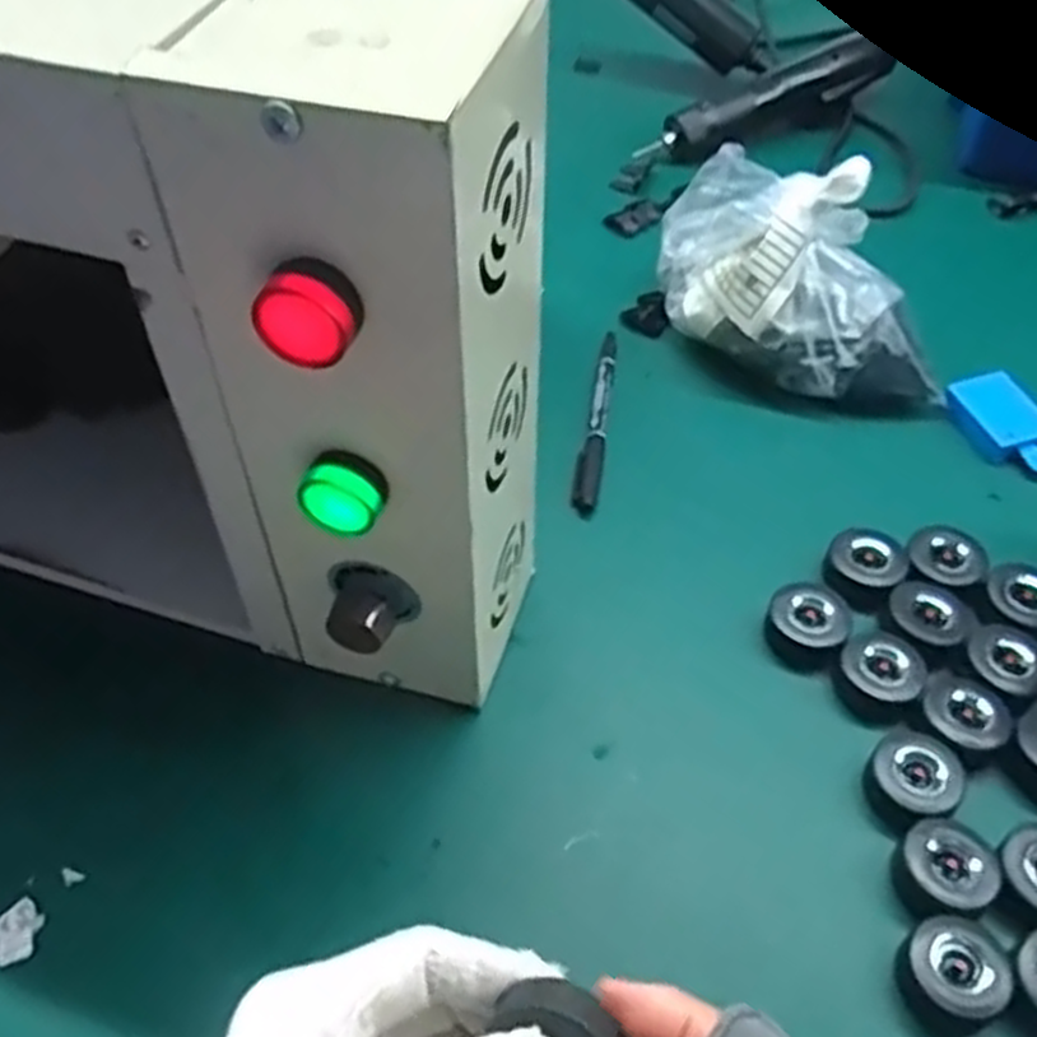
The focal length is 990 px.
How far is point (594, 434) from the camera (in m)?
0.557
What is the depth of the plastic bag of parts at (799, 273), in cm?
56.6
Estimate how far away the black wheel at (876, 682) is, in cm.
44.9
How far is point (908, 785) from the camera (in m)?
0.403
